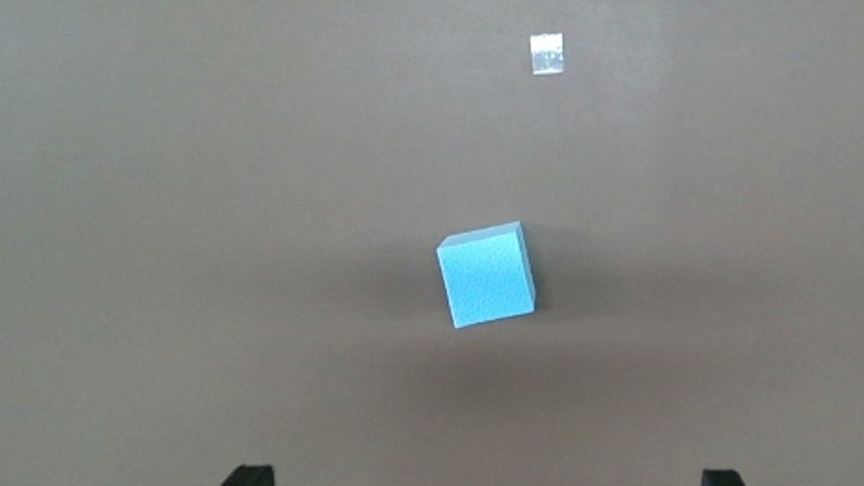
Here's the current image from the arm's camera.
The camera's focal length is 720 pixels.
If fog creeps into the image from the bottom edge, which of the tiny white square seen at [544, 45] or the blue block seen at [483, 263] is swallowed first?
the blue block

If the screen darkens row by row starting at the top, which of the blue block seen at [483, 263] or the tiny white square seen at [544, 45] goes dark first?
the tiny white square

